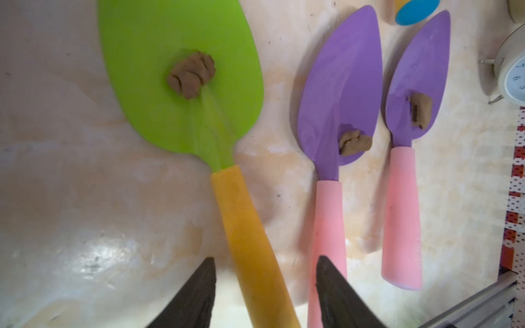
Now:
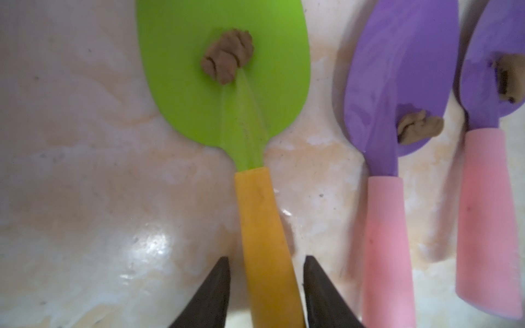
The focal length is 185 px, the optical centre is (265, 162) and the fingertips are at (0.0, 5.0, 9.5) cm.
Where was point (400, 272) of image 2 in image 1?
[338, 260]
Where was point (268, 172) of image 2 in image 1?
[239, 169]
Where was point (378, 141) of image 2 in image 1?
[324, 152]
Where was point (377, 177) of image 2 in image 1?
[323, 181]
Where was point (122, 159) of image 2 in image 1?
[93, 157]
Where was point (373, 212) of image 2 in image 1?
[319, 210]
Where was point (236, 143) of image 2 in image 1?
[206, 148]
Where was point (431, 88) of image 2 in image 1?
[364, 113]
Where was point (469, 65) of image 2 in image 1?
[394, 98]
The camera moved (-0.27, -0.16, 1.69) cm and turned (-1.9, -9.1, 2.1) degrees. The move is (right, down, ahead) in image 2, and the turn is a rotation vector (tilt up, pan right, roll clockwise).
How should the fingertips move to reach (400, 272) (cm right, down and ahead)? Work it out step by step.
Match in image 1: (338, 260)
Lens distortion: small, but non-square pixels can throw off triangulation
Estimated depth ≈ 9.6 cm
Right of the camera ≈ 7.1 cm
Down from the camera ≈ 5.4 cm
Offset = (right, down, depth) - fingertips = (7.1, 5.4, 9.6) - (0.0, 5.0, 9.5) = (7.1, 0.4, 0.1) cm
Between the fingers? no
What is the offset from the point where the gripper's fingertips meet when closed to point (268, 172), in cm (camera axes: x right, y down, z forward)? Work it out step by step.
Match in image 1: (239, 169)
Lens distortion: small
Corrected for the turn = (239, 169) rotated by (1.9, 9.1, -2.1) degrees = (269, 163)
Shift in y = 163 - 172 = -9 px, too small to triangulate
Estimated depth ≈ 8.4 cm
Right of the camera = (x - centre x) * depth / focal length = (268 - 265) * 8.4 / 185 = 0.1 cm
Down from the camera = (y - centre y) * depth / focal length = (172 - 162) * 8.4 / 185 = 0.5 cm
Offset = (right, down, depth) - fingertips = (0.1, 0.5, 8.4) - (0.0, 5.0, 9.5) = (0.1, -4.5, -1.1) cm
Between the fingers? no
